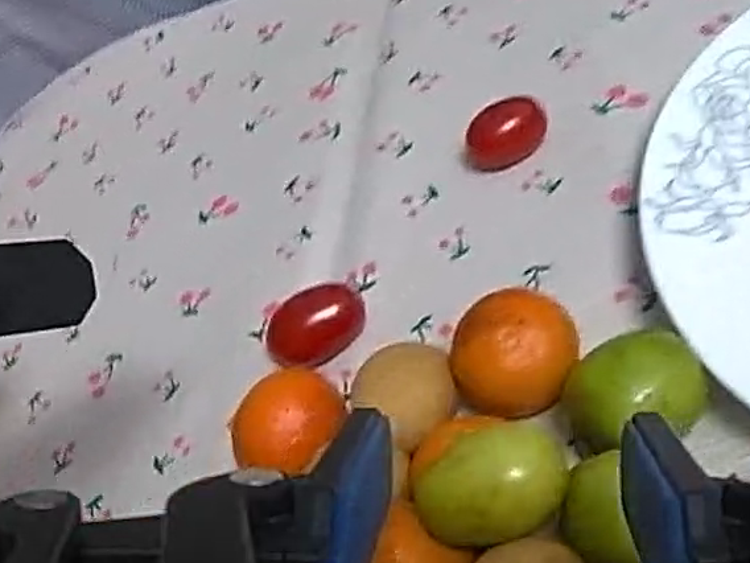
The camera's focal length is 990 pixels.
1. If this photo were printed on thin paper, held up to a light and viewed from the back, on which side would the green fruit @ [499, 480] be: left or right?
left
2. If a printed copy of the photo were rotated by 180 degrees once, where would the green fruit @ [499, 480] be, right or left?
left
